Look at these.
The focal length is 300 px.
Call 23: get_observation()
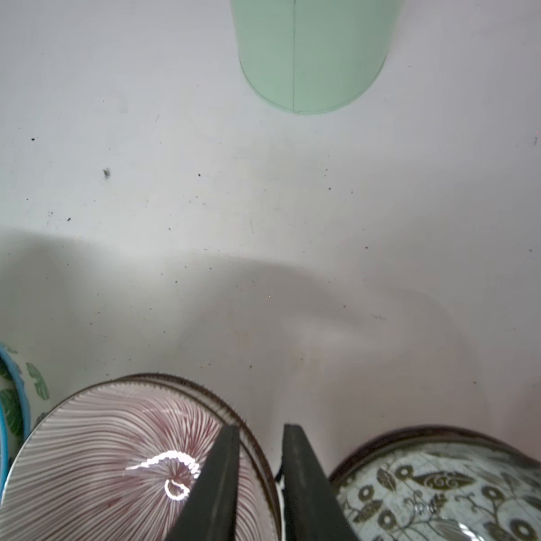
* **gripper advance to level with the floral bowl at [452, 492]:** 0.9 inches.
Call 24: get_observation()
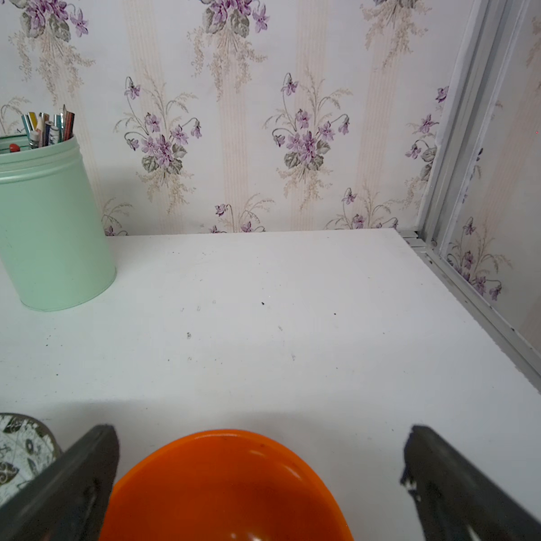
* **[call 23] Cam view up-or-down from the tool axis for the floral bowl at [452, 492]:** Down.
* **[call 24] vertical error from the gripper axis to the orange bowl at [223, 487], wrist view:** 3.0 inches down.
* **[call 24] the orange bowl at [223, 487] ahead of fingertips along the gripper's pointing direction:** 1.2 inches.
